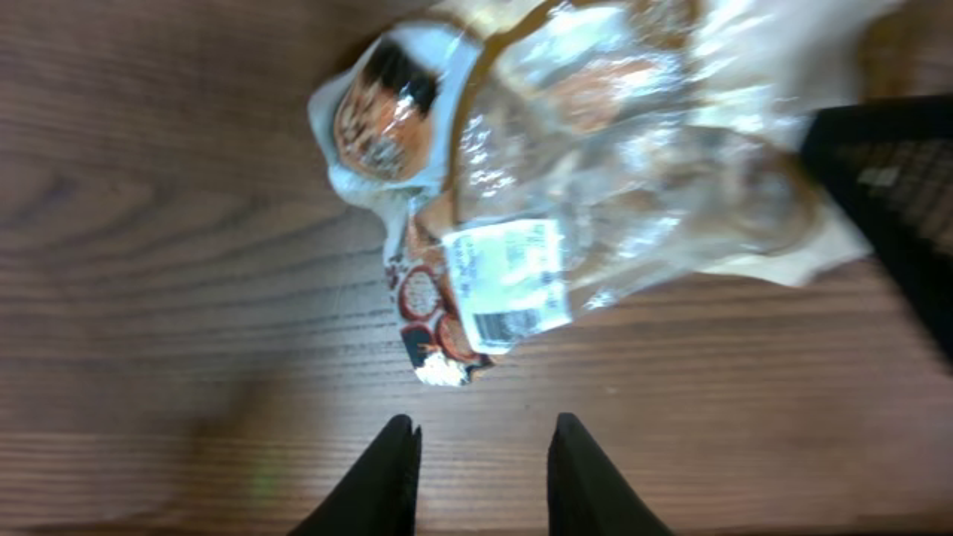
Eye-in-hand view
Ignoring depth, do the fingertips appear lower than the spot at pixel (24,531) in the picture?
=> no
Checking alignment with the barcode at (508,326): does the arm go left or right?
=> right
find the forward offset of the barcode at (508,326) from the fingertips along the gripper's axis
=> approximately 7.6cm
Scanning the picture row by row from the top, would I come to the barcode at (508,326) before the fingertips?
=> yes
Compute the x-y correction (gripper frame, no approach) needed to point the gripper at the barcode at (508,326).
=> 1.1cm right, 2.3cm down
